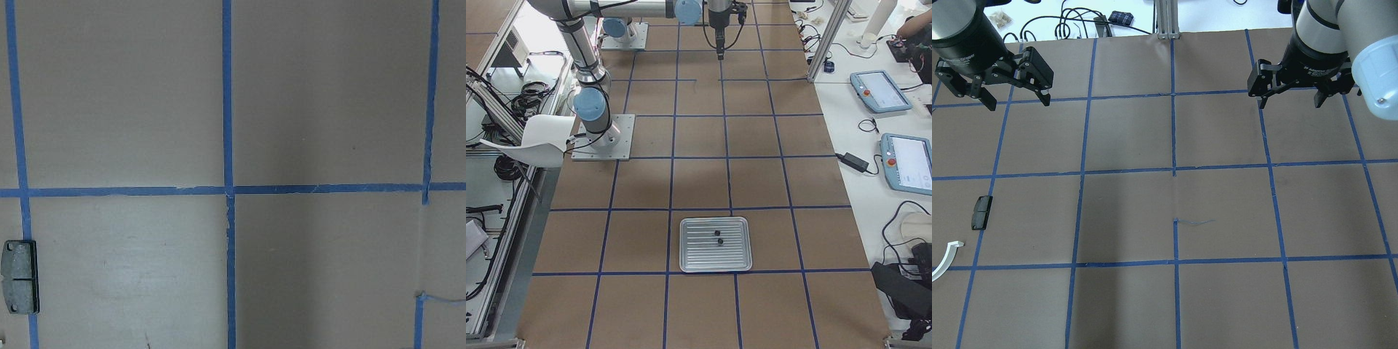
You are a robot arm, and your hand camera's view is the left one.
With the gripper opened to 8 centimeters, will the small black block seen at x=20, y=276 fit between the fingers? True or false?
True
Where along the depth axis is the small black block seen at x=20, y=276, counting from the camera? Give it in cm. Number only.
48.1
